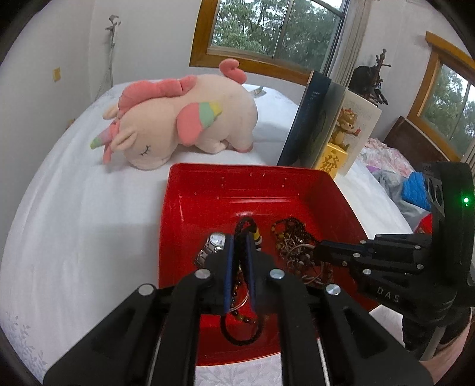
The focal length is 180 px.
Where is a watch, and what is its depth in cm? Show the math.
Location: (215, 241)
Edge pixels: (194, 261), (225, 234)
Size in pixels = √((225 − 194)² + (261 − 234)²) = 41 px
Actual size ≈ 5.1 cm
Depth = focal length × actual size ÷ size in pixels = 180 × 5.1 ÷ 41 = 22.4 cm
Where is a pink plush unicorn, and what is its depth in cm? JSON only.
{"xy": [208, 111], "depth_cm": 25.7}
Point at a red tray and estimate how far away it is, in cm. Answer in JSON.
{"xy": [207, 199], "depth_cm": 28.4}
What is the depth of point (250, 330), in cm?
16.2
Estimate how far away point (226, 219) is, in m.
0.266
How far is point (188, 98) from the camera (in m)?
0.257
